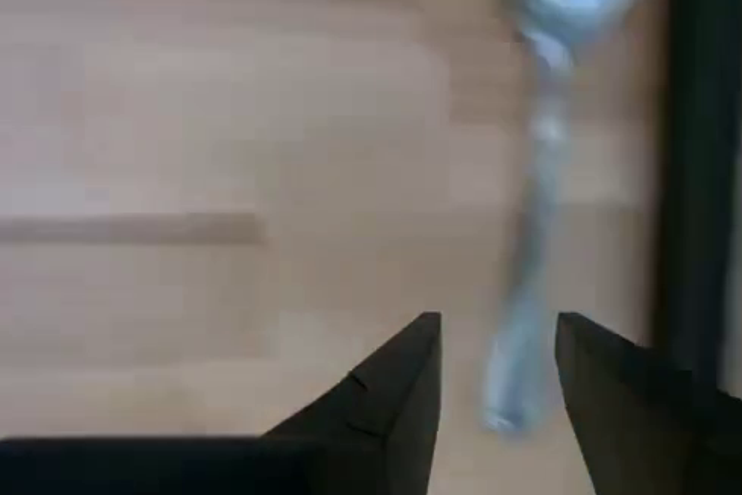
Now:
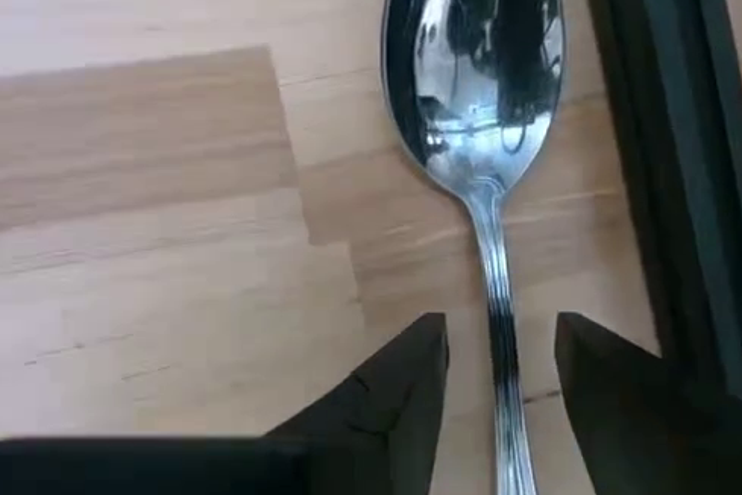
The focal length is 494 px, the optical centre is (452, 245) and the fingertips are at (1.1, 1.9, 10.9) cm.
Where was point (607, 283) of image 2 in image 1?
[637, 140]
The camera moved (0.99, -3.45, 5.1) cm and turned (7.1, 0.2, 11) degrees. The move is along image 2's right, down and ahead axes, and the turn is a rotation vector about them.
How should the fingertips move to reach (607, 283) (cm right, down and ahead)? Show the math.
Match in image 1: (637, 140)
Lens distortion: small
With the camera's turn undone = (637, 140) rotated by (-7.1, -0.2, -11) degrees = (614, 170)
Shift in y = 170 - 283 = -113 px
Pixels from centre = 170 - 245 = -75 px
Depth = (focal length * move down - pixels from centre * move ahead) / shift = (494 * (-3.45) - (-75) * 5.1) / (-113) = (-1704.3 - (-382.5)) / (-113) = -1321.8 / (-113) = 11.7 cm
Right of the camera = (x - centre x) * depth / focal length = (607 - 452) * 11.7 / 494 = 3.7 cm
Down from the camera = (y - centre y) * depth / focal length = (283 - 245) * 11.7 / 494 = 0.9 cm
Offset = (right, down, depth) - fingertips = (3.7, 0.9, 11.7) - (1.1, 1.9, 10.9) = (2.6, -1.0, 0.8) cm
Would the fingertips close on that exact spot? maybe
